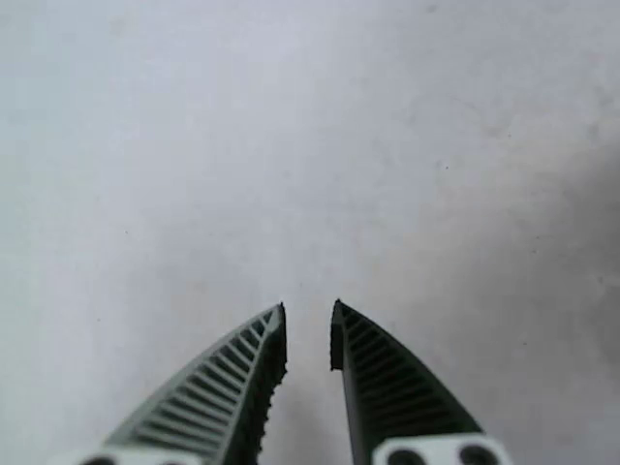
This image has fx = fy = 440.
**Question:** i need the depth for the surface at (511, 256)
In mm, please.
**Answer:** The camera is 155 millimetres from the surface at (511, 256).

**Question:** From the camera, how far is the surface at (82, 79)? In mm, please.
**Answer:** I'd estimate 248 millimetres.

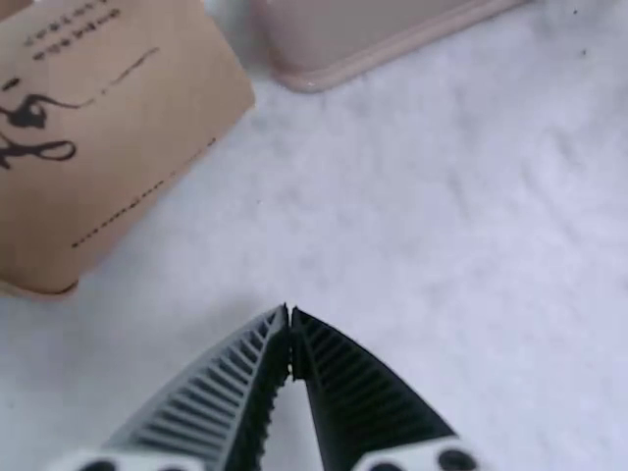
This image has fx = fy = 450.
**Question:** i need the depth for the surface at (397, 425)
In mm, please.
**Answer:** The camera is 86 millimetres from the surface at (397, 425).

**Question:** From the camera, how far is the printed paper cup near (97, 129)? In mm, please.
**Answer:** I'd estimate 142 millimetres.

